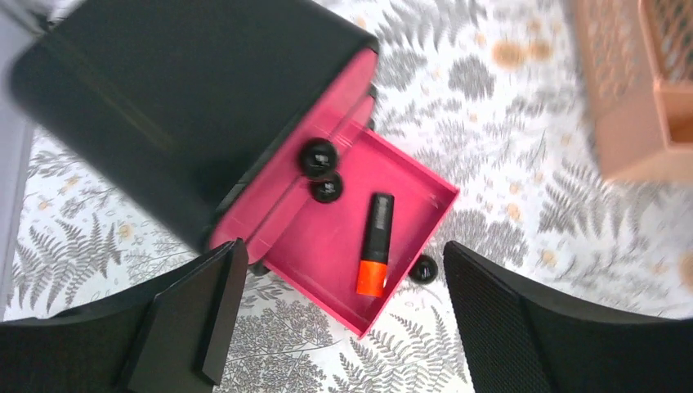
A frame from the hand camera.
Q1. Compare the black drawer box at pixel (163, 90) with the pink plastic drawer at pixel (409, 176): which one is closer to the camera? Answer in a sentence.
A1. Between the pink plastic drawer at pixel (409, 176) and the black drawer box at pixel (163, 90), the nearer to the camera turns out to be the black drawer box.

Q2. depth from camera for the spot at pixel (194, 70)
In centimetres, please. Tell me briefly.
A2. The depth of the spot at pixel (194, 70) is 23.0 cm.

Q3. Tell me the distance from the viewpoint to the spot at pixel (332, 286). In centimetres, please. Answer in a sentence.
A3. Along the camera's viewing axis, the spot at pixel (332, 286) is 35.7 cm out.

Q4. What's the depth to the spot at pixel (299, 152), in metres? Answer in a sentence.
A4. In this image, the depth of the spot at pixel (299, 152) is roughly 0.236 m.

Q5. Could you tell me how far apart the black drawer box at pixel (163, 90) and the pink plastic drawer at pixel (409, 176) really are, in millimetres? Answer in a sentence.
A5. A straight line from the black drawer box at pixel (163, 90) to the pink plastic drawer at pixel (409, 176) would be 247 mm long.

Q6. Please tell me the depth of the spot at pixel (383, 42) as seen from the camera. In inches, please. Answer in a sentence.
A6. Measured from the camera, the spot at pixel (383, 42) is 17.8 in away.

